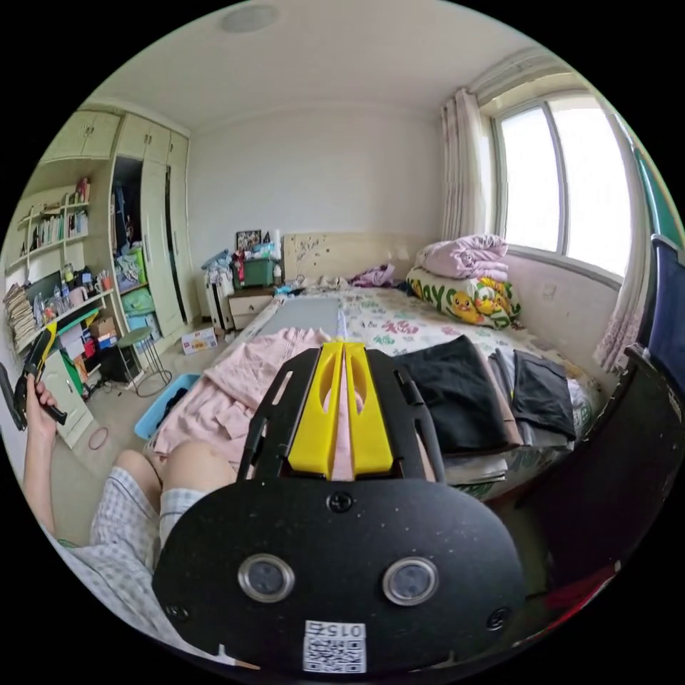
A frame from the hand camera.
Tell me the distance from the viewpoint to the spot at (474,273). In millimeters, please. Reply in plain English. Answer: The distance from the camera to the spot at (474,273) is 1105 millimeters.
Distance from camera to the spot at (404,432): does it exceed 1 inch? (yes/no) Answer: yes
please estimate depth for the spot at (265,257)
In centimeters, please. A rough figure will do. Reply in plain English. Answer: From the lens, the spot at (265,257) is about 210 centimeters away.
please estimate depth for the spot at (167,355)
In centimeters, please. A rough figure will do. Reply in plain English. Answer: Measured from the camera, the spot at (167,355) is 185 centimeters away.
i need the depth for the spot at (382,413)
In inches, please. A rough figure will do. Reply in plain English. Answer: The camera is separated from the spot at (382,413) by 3 inches.
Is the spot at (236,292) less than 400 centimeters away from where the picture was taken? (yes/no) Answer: yes
